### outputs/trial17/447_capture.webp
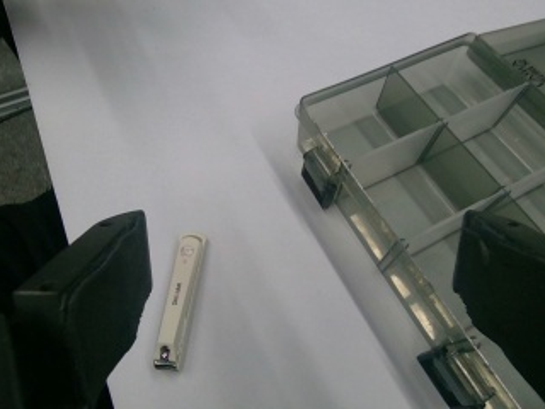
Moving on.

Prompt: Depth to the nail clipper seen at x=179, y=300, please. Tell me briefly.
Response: Looks like 18.2 centimeters.

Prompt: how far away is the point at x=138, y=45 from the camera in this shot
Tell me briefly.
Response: That's 28.2 centimeters.

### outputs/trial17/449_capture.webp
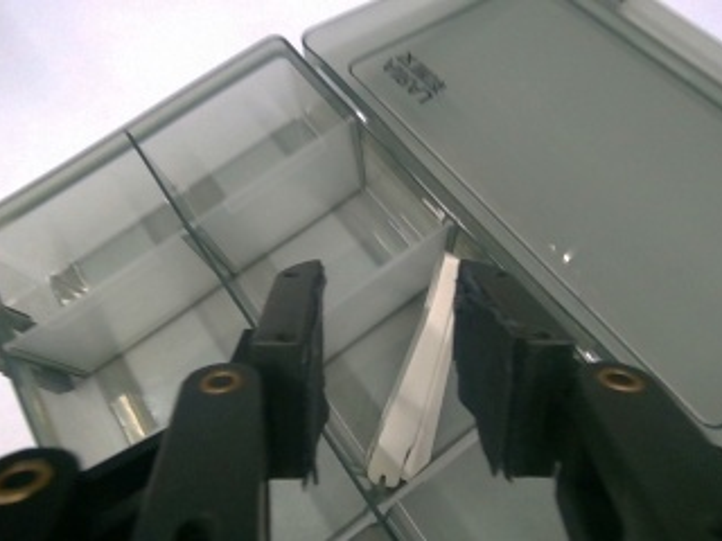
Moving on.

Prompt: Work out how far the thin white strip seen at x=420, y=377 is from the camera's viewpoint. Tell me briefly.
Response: It's 14.5 centimeters away.

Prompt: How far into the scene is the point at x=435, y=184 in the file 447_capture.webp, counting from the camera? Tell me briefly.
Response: 23.0 centimeters from the camera.

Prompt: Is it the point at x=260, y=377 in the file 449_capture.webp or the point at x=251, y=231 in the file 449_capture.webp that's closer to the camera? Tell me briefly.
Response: The point at x=260, y=377 in the file 449_capture.webp is nearer.

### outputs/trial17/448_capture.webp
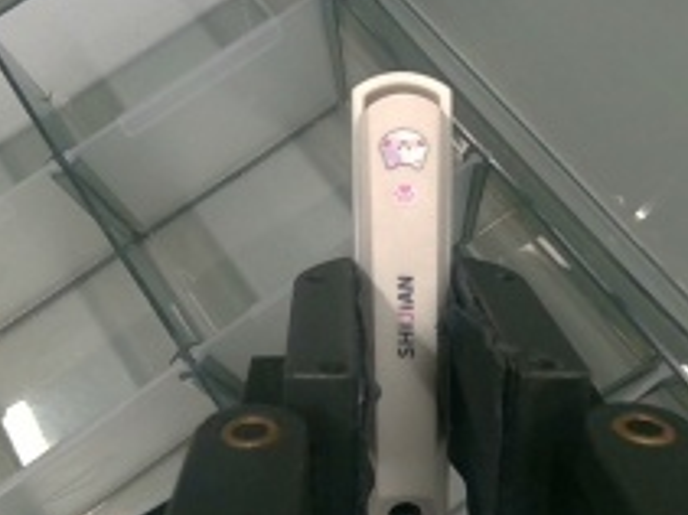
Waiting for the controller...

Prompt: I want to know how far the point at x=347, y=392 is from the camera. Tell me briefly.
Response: Somewhere near 7.3 centimeters.

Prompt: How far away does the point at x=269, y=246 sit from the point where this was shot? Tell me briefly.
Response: 17.1 centimeters from the camera.

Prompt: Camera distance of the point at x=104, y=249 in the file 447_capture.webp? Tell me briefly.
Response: Roughly 7.4 centimeters.

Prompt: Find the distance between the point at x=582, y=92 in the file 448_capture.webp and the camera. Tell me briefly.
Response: About 17.6 centimeters from the camera.

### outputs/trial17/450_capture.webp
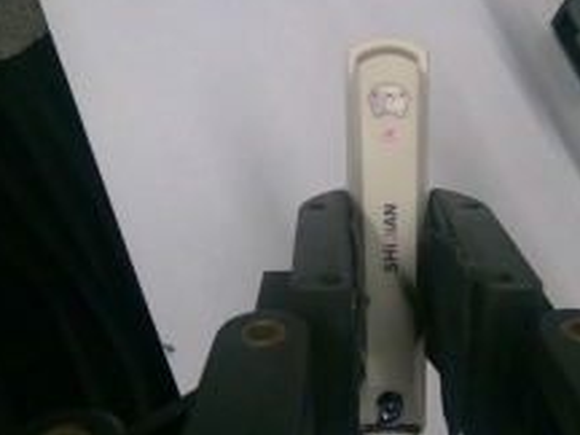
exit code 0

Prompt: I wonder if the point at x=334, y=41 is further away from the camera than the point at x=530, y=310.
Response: yes

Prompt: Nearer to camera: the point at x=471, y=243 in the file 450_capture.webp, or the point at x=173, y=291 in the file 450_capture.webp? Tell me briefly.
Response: It's the point at x=471, y=243 in the file 450_capture.webp.

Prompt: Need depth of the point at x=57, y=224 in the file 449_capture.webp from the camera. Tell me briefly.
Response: The camera is 17.4 centimeters from the point at x=57, y=224 in the file 449_capture.webp.

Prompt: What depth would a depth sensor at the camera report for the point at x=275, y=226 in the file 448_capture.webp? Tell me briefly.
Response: Somewhere near 17.3 centimeters.

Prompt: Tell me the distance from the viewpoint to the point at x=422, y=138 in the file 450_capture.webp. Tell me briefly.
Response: Around 8.5 centimeters.

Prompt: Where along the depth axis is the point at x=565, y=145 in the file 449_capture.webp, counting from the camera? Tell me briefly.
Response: The point at x=565, y=145 in the file 449_capture.webp sits about 19.3 centimeters away.

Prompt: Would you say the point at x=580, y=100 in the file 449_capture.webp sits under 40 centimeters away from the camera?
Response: yes

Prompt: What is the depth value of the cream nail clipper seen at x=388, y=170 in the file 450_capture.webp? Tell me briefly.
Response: Its depth is about 8.5 centimeters.

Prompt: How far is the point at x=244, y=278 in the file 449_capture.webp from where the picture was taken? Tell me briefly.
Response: 18.6 centimeters, roughly.

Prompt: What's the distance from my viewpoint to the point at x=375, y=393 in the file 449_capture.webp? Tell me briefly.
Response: About 16.6 centimeters from the camera.

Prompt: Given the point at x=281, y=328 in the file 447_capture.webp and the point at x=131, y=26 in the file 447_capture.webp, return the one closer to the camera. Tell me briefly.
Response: The point at x=281, y=328 in the file 447_capture.webp is closer.

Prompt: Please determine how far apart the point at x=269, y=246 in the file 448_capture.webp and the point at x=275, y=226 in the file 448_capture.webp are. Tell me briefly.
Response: approx 0.5 centimeters

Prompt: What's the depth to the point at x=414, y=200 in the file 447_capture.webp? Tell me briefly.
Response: Roughly 22.6 centimeters.

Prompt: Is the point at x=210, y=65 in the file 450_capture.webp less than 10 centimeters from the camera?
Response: no

